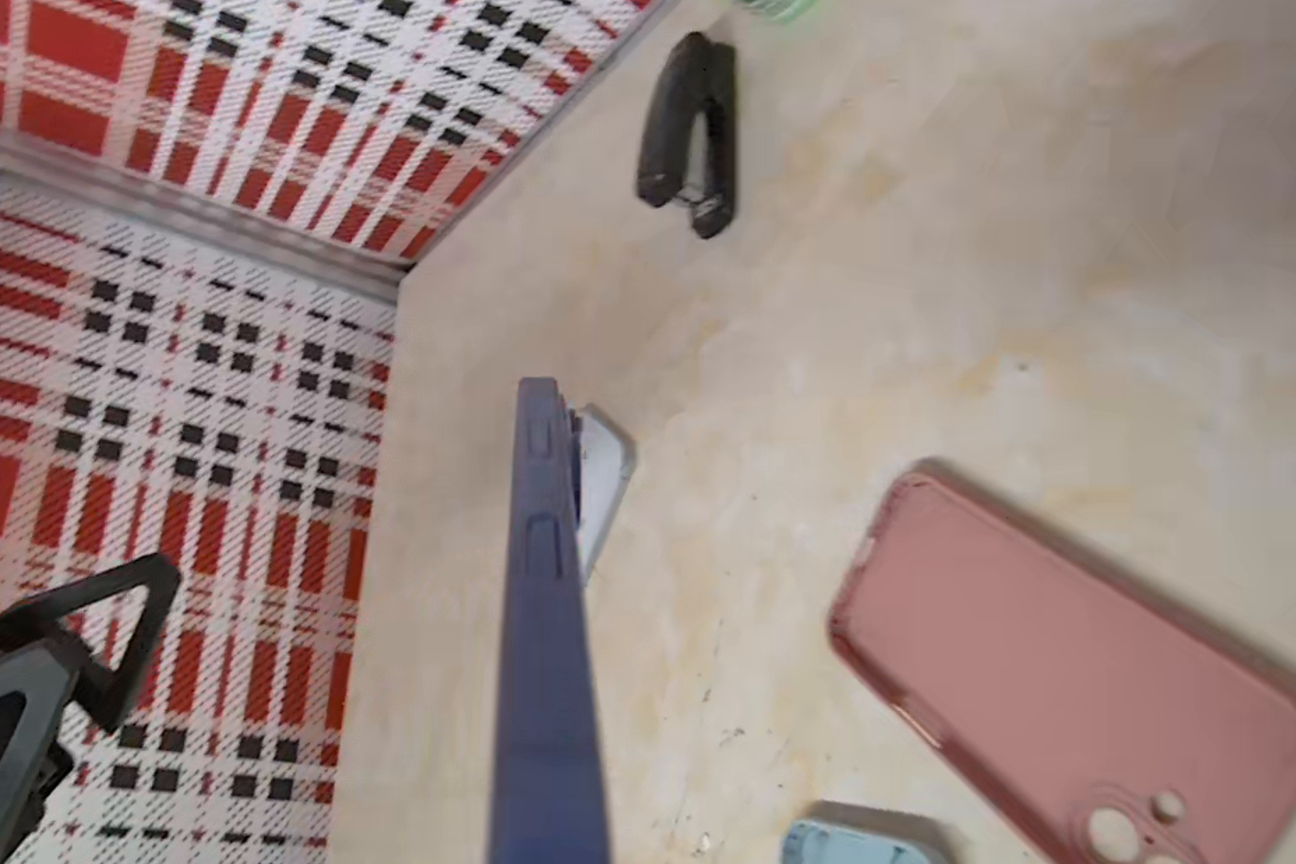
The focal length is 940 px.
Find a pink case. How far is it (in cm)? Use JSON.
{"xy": [1080, 695], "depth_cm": 28.5}
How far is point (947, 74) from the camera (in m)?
0.387
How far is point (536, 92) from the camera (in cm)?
78.3
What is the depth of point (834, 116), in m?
0.441
